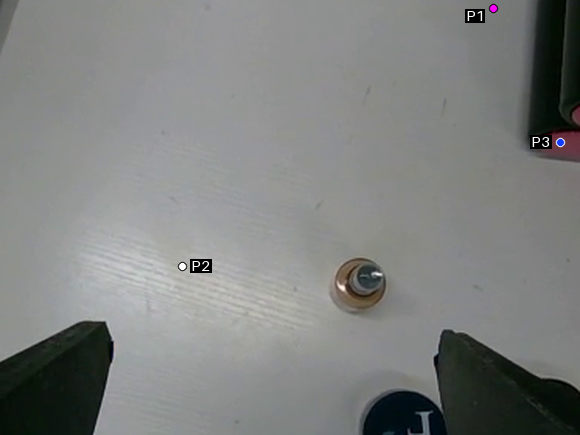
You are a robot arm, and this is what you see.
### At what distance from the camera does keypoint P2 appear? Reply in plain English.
The z-distance from the camera to keypoint P2 is 48.4 cm.

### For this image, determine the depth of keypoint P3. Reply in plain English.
In this image, the depth of keypoint P3 is roughly 47.0 cm.

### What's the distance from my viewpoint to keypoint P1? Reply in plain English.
Keypoint P1 is at a depth of 53.1 cm.

